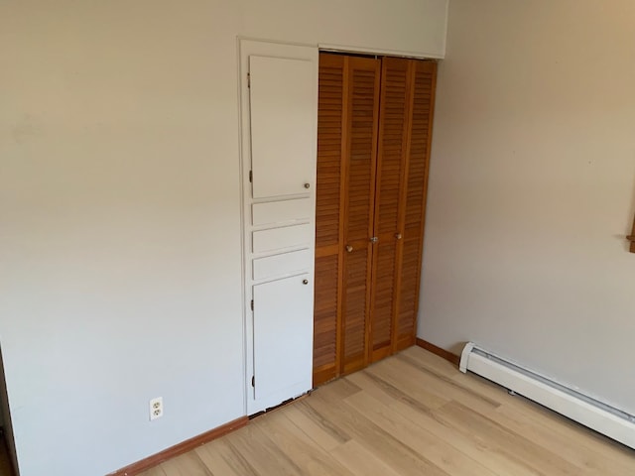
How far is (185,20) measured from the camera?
1.89 metres

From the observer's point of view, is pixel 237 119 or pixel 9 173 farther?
pixel 237 119

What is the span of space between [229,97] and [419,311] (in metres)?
2.01

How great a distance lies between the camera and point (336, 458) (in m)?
2.26

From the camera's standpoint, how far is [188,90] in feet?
6.40

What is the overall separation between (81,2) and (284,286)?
1499 millimetres

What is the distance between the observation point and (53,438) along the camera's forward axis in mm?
1889

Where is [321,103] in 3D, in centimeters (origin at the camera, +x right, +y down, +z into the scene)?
(2, -69, 243)

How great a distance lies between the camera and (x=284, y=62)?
2.22 meters

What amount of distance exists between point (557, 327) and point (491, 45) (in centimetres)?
160

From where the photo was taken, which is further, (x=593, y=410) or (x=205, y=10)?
(x=593, y=410)

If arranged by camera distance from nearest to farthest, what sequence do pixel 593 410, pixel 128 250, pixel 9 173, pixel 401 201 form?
pixel 9 173
pixel 128 250
pixel 593 410
pixel 401 201

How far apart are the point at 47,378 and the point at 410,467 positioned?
5.29 feet

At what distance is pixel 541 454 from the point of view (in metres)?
2.30

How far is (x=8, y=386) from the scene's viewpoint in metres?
1.75

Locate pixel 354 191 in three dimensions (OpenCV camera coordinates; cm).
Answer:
(21, -26, 269)

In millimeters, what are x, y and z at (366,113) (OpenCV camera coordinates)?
(271, -688, 2627)

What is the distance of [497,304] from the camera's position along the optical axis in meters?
2.84

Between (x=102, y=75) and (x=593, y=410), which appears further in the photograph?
(x=593, y=410)

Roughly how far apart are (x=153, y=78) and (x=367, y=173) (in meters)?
1.30

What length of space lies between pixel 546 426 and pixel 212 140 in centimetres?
223

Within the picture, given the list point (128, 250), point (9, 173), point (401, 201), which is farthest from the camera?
point (401, 201)

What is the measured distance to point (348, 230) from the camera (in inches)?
107
